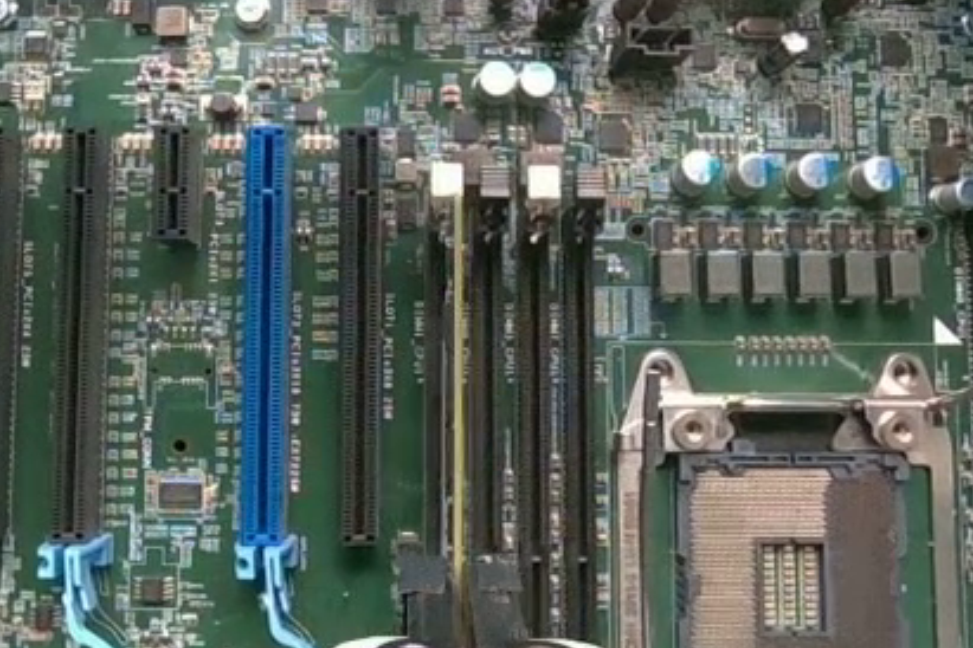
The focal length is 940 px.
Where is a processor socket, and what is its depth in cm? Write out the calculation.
Pixel: (801, 545)
Opposite edges: (682, 584), (898, 584)
Size in pixels = 898 - 682 = 216 px
True size ≈ 4.9 cm
Depth = focal length · true size / size in pixels = 940 · 4.9 / 216 = 21.3 cm
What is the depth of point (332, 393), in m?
0.209
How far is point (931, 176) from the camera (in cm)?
21.5
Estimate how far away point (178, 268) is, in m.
0.211
